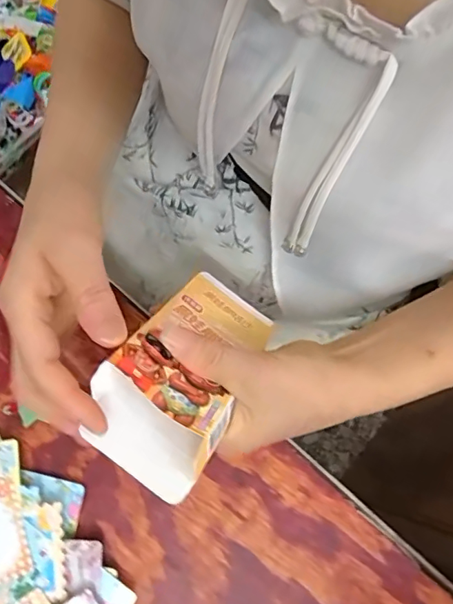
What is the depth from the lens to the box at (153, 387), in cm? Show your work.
Edge pixels: (243, 299), (117, 465)
Real span across the line of sight ≈ 12.2 cm
Span in the image = √((243 - 117)² + (465 - 299)²) = 208 px
Focal length ≈ 500 px
Depth = focal length × real span / span in the image = 500 × 12.2 / 208 = 29.3 cm
